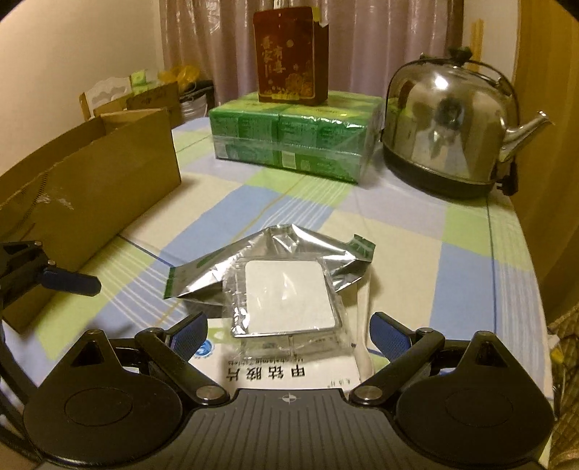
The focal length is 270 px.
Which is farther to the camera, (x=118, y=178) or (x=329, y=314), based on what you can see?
(x=118, y=178)

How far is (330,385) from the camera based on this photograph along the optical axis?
15.6 centimetres

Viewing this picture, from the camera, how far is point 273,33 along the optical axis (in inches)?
12.68

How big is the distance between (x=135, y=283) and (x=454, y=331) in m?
0.326

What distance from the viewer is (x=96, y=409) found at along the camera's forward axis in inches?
1.65

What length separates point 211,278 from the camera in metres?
0.206

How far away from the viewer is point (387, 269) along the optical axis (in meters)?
0.270

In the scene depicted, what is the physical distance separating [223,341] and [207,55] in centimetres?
175.4

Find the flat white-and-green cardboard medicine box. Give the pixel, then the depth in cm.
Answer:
(275, 372), 16.4 cm

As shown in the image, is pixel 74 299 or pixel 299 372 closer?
pixel 299 372

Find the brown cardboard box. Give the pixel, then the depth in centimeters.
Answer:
[109,170], 27.2 centimeters

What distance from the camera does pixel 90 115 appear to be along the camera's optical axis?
1.002 m

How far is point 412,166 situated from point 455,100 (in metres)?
0.128

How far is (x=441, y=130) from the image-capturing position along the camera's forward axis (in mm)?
325

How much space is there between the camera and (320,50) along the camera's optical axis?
0.338 meters

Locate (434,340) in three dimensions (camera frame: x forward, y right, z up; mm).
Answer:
(80, 51, -31)

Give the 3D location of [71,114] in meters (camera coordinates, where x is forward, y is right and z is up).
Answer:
(1.114, -1.311, 0.837)

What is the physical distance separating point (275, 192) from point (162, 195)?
0.173 m

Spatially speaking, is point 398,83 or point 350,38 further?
point 350,38
